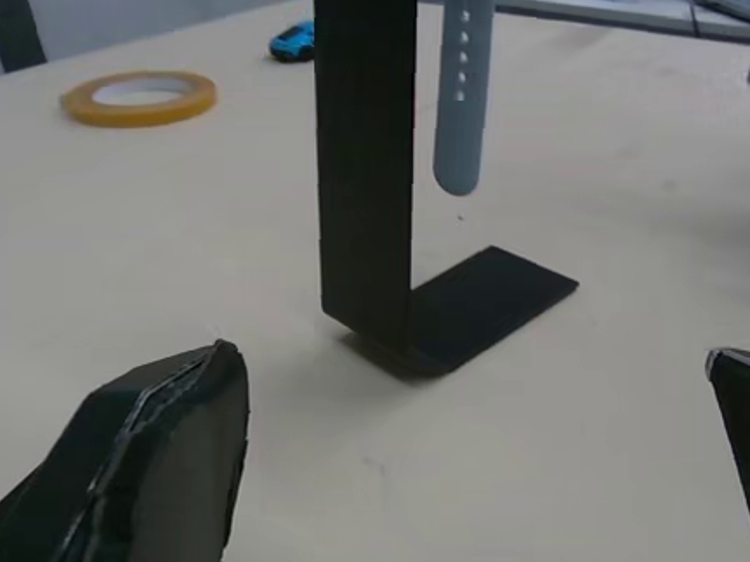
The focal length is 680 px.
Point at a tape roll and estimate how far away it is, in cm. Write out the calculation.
Location: (96, 104)
Edge pixels: (61, 99), (216, 99)
Size in pixels = 216 - 61 = 155 px
Physical size ~ 12.1 cm
Distance = focal length * physical size / size in pixels = 680 * 12.1 / 155 = 53.1 cm
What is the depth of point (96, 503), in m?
0.059
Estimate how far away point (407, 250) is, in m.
0.231
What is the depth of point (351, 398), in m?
0.262
